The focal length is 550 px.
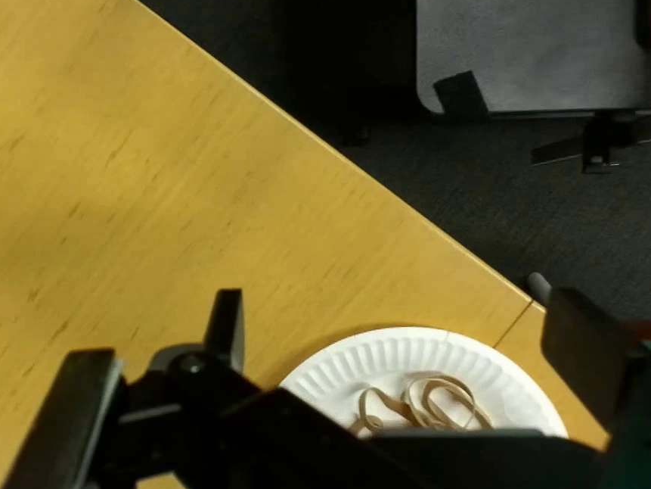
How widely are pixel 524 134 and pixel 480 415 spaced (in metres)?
0.846

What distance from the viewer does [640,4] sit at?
36.1 centimetres

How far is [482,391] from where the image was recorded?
1.255 feet

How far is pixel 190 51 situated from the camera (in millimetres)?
368

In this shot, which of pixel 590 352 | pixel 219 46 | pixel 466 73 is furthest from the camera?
pixel 219 46

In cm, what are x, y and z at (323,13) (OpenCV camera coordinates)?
(-0.6, -45.1, 108.9)

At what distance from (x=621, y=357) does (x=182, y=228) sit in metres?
0.307

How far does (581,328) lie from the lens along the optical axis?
0.461 feet

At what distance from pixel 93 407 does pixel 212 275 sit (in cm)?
28.7

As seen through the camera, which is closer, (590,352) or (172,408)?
(172,408)

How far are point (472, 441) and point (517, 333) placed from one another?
12.27 inches

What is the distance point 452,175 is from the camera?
1119 mm

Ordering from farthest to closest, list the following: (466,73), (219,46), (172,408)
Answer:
1. (219,46)
2. (466,73)
3. (172,408)

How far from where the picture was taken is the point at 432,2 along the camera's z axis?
0.364 meters

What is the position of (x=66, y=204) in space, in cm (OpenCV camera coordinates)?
(-18.1, -2.8, 37.9)

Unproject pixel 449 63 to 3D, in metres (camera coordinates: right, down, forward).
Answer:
(0.080, -0.117, 0.367)

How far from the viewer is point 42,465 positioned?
0.083 metres

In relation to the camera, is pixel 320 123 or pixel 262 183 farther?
pixel 320 123

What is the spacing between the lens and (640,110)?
1.239 feet

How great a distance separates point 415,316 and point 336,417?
0.091 metres

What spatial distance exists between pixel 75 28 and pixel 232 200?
0.512ft

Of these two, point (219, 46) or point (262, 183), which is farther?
point (219, 46)

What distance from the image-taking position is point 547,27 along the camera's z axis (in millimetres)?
365
